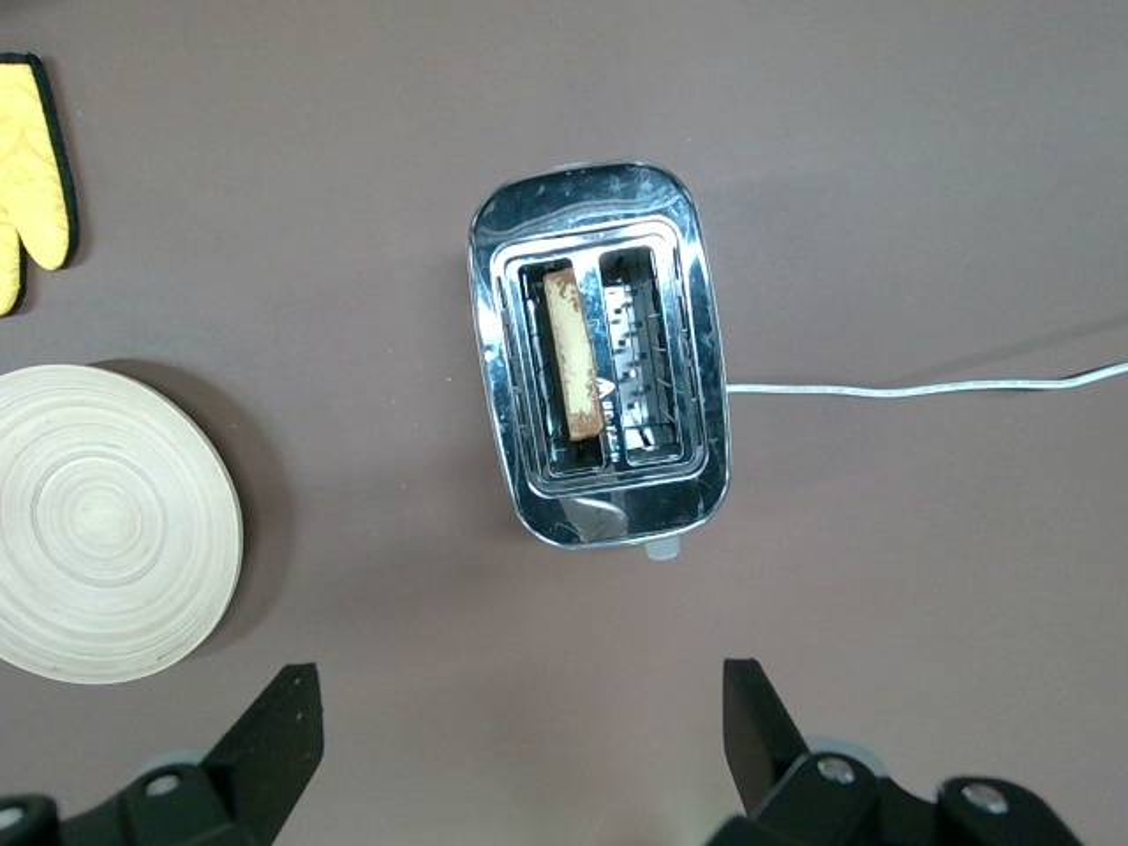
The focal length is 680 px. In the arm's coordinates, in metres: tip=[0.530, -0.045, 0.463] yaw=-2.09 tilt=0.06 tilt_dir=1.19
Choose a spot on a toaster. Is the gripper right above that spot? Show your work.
Toaster: at (593, 304)
Where the gripper would land: (573, 458)
Offset right in the image ≈ 0.014 m
Offset up in the image ≈ 0.102 m
Image right, in the arm's axes = (cos(yaw), sin(yaw)) = (cos(-2.09), sin(-2.09)) = (-0.496, -0.868)
Image up, in the arm's axes = (-sin(yaw), cos(yaw)) = (0.868, -0.496)
Move = offset right * image right + offset up * image up = 0.014 * (-0.496, -0.868) + 0.102 * (0.868, -0.496) = (0.082, -0.063) m
New position = tip + move = (0.530, -0.045) + (0.082, -0.063) = (0.612, -0.108) m
Length of the move = sqrt(0.082^2 + (-0.063)^2) = 0.103 m
Lined up (within 0.02 m)? 0.103 >= 0.02, so no
